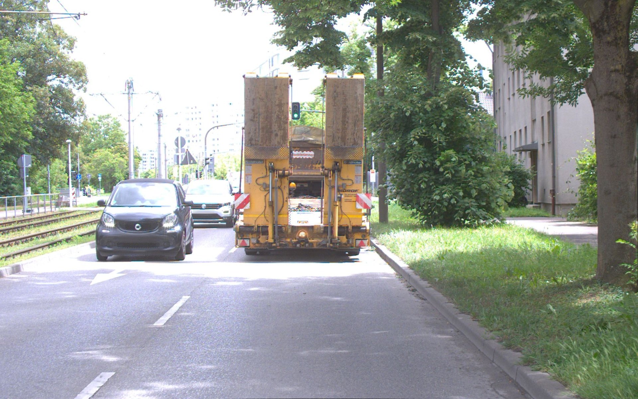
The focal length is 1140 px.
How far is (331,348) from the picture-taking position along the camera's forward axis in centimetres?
1055

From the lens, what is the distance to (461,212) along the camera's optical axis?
1176 inches

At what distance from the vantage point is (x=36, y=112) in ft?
257

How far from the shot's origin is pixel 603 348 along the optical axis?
337 inches

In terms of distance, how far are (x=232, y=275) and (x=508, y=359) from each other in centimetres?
936

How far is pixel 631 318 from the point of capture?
10561mm

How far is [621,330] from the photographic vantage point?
32.4 feet

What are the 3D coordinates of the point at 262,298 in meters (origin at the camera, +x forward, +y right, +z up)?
(15.00, -0.72, -1.35)

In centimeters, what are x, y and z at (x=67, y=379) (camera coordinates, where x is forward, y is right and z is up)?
(883, -193, -142)

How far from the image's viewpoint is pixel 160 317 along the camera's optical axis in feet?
42.0

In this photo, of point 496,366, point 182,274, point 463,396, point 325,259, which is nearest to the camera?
point 463,396

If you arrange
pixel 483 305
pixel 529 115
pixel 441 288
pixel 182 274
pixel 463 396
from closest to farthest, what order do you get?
pixel 463 396, pixel 483 305, pixel 441 288, pixel 182 274, pixel 529 115

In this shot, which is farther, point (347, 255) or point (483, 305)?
point (347, 255)

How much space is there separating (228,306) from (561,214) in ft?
83.6

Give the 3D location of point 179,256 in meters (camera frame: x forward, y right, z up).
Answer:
(22.54, -2.72, -1.21)

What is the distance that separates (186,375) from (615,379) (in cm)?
341

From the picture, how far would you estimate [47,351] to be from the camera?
10.3 metres

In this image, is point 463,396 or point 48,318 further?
point 48,318

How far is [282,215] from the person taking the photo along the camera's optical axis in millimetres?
20659

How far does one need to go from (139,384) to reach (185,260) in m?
12.7

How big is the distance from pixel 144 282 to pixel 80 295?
2109mm

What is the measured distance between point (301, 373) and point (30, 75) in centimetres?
7343

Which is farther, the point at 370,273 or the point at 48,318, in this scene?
the point at 370,273
